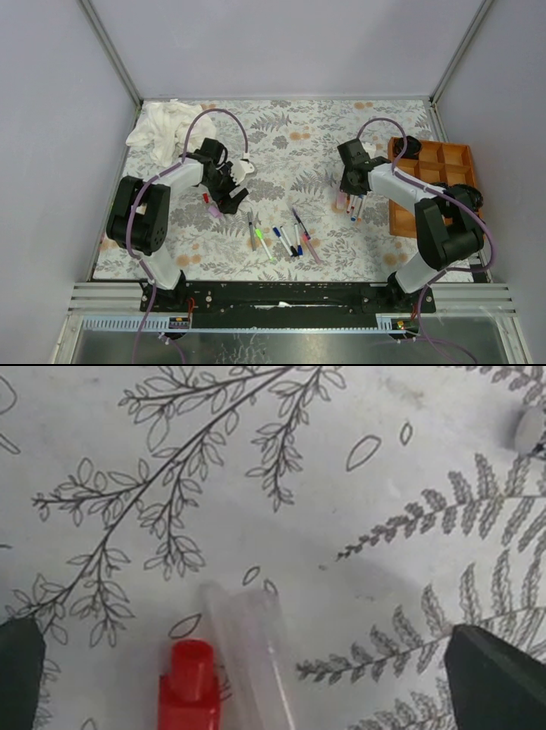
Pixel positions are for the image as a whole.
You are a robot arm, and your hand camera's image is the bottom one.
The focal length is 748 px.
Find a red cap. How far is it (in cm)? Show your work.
Pixel: (188, 727)
Edge pixels: (158, 726), (219, 729)
Span in the image = sqrt((219 - 158)^2 + (729 - 726)^2) = 61 px
Actual span ≈ 1.3 cm
Depth = focal length * actual span / span in the image = 748 * 1.3 / 61 = 15.9 cm
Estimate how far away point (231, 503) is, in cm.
14.8
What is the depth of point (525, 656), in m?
0.122
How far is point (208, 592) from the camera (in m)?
0.152
